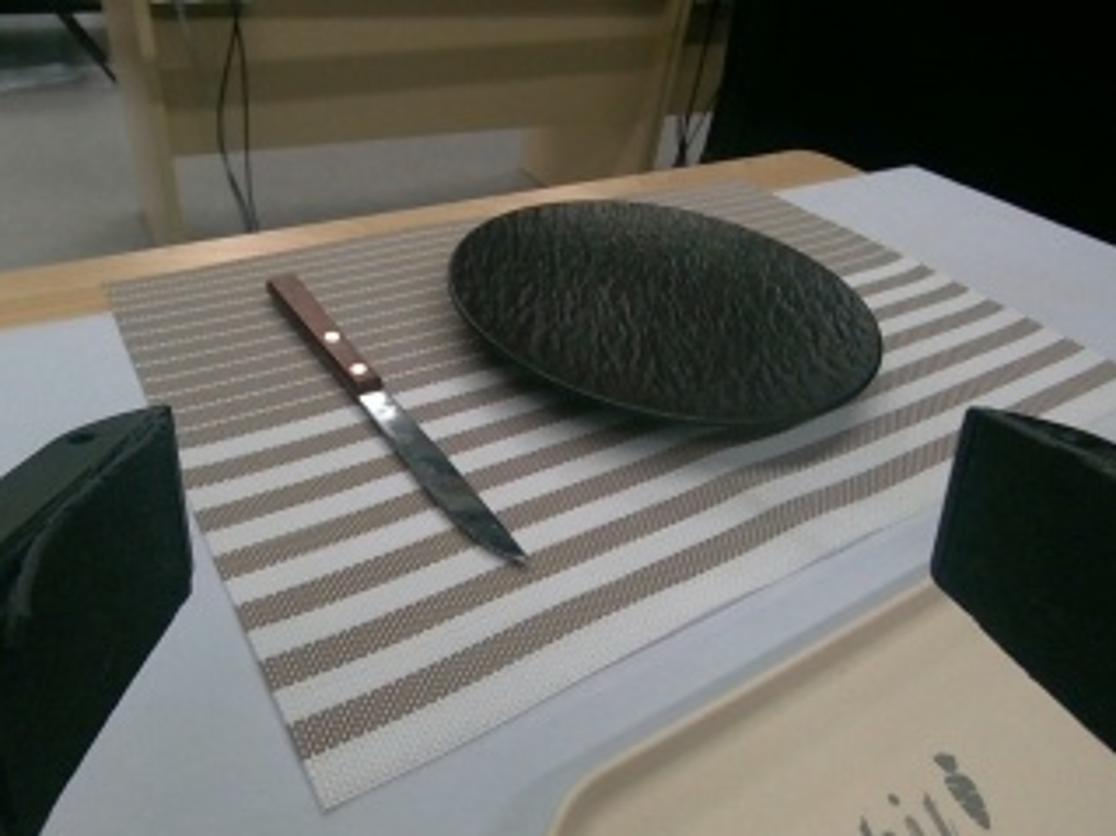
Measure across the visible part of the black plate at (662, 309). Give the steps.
True size ≈ 20.2 cm
Edge pixels: (452, 259), (876, 365)
Apparent size = √((876 - 452)² + (365 - 259)²) = 437 px
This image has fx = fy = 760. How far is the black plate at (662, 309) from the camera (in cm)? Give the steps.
Distance from the camera = focal length · true size / apparent size = 760 · 20.2 / 437 = 35.1 cm
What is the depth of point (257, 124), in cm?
146.9
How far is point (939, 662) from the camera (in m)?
0.236
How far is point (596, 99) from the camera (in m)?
1.829
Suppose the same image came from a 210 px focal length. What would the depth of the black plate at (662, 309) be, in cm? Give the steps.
Distance from the camera = focal length · true size / apparent size = 210 · 20.2 / 437 = 9.7 cm
